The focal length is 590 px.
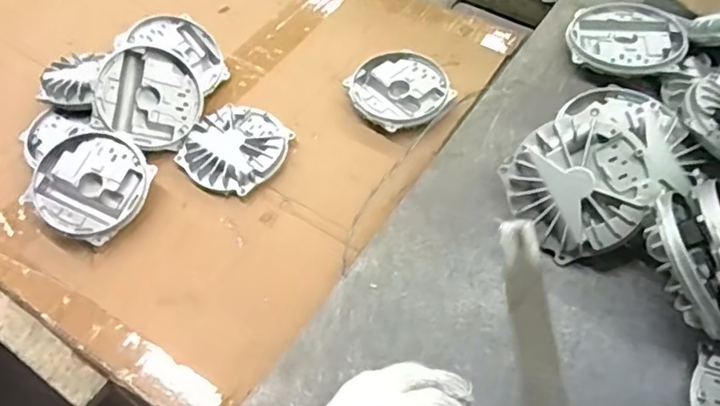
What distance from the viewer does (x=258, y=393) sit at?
16.60 inches

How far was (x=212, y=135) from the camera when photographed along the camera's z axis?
630 mm

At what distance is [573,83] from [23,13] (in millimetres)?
727

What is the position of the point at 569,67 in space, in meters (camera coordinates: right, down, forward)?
(0.214, -0.138, 0.598)

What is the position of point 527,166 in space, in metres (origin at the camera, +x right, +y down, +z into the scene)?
(0.136, -0.030, 0.476)

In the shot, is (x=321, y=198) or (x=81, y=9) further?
(x=81, y=9)

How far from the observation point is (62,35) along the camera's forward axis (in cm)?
76.8

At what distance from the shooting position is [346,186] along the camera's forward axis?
610mm

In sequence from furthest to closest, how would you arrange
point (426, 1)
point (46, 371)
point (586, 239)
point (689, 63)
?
point (426, 1) > point (689, 63) > point (46, 371) > point (586, 239)

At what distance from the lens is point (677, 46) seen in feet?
1.870

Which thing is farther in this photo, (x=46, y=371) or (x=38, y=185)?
(x=38, y=185)

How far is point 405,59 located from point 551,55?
0.165 m

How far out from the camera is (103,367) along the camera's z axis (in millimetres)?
501

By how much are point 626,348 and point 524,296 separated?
17.6cm

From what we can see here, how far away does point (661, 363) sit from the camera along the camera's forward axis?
42.1 centimetres

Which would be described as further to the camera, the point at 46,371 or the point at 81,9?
the point at 81,9

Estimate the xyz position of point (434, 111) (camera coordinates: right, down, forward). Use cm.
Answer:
(8.3, -10.0, 64.7)

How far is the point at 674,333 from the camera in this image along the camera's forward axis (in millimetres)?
431

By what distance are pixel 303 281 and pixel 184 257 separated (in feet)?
0.407

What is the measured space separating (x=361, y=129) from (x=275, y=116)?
3.80 inches

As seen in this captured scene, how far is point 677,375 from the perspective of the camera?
1.361ft

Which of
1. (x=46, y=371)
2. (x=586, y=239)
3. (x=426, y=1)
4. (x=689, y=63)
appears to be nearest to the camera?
(x=586, y=239)

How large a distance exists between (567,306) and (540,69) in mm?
264
